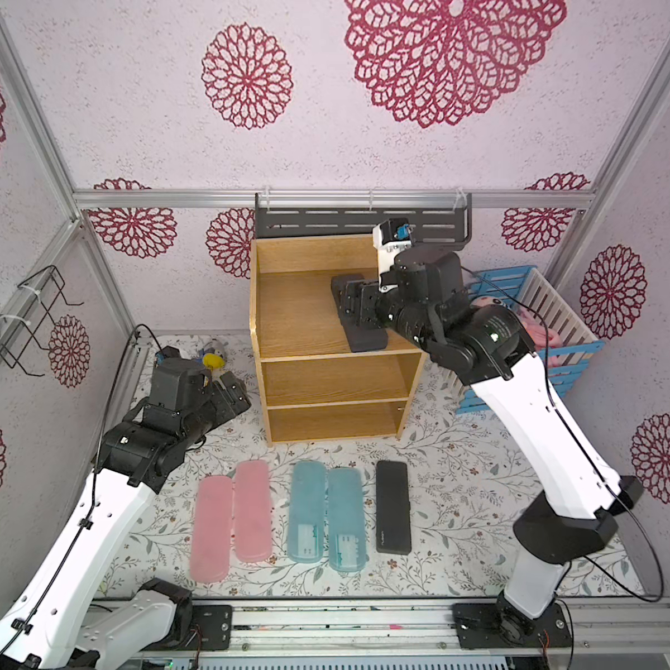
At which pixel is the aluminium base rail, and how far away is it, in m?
(398, 631), 0.760 m
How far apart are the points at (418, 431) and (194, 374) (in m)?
0.667
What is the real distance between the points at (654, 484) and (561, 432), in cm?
59.7
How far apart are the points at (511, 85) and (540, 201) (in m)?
0.267
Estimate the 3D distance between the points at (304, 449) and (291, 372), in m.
0.198
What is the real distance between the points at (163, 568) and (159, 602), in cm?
21.1
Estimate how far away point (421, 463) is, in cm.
97.1
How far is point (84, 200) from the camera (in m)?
0.948
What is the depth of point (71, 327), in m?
0.979
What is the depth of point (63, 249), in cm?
92.0
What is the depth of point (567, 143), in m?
0.886
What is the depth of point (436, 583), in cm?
80.9
